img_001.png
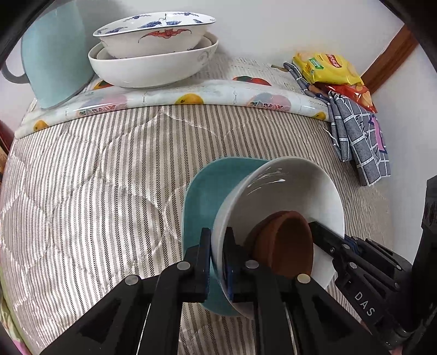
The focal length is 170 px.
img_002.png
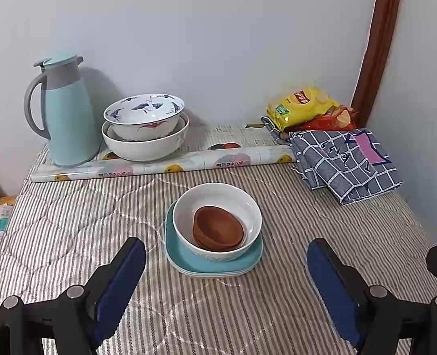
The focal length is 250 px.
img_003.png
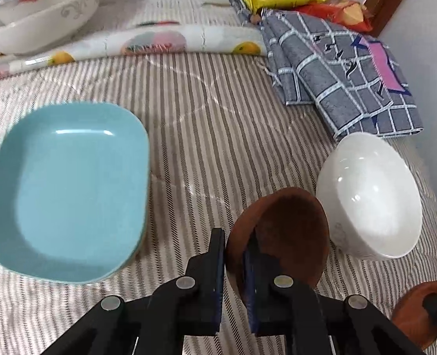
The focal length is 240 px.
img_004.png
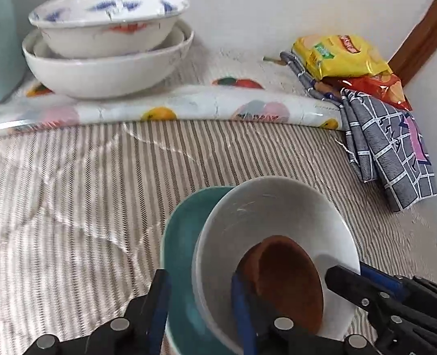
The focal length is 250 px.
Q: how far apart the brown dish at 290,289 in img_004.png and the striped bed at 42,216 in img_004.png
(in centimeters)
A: It comes to 20 centimetres.
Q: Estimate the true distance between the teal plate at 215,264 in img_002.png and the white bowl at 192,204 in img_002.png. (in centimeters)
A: 9 centimetres
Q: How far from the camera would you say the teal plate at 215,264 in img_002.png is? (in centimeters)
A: The depth is 34 centimetres.
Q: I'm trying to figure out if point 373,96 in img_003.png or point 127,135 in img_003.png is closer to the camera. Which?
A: Point 127,135 in img_003.png is the nearer one.
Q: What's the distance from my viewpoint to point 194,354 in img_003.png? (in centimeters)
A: That's 15 centimetres.
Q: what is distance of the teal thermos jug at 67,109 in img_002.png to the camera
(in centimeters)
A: Roughly 42 centimetres from the viewpoint.
